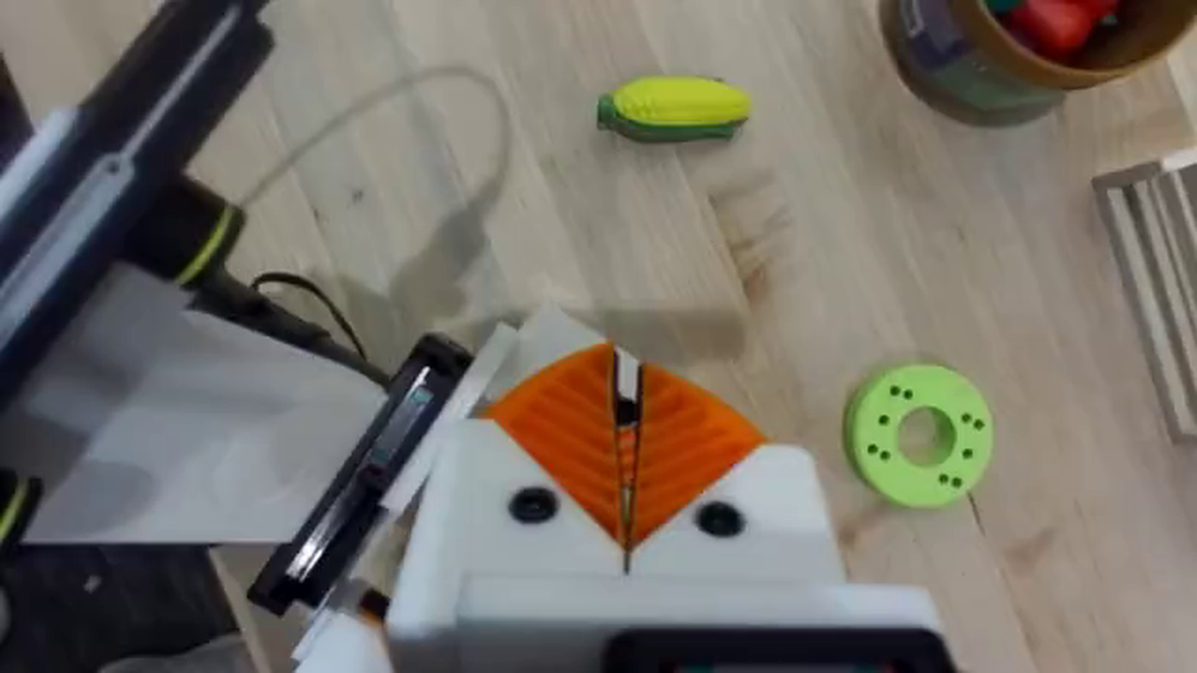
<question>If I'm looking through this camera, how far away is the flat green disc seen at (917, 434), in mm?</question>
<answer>Approx. 435 mm</answer>
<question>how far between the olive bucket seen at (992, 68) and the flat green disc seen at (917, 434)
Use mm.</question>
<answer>Approx. 219 mm</answer>
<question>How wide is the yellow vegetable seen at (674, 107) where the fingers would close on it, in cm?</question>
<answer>Approx. 3.7 cm</answer>
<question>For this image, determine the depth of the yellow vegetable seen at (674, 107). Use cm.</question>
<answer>Approx. 39.2 cm</answer>
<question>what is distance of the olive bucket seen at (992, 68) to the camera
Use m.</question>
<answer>Approx. 0.364 m</answer>
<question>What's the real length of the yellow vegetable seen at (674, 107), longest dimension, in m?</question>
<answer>Approx. 0.092 m</answer>
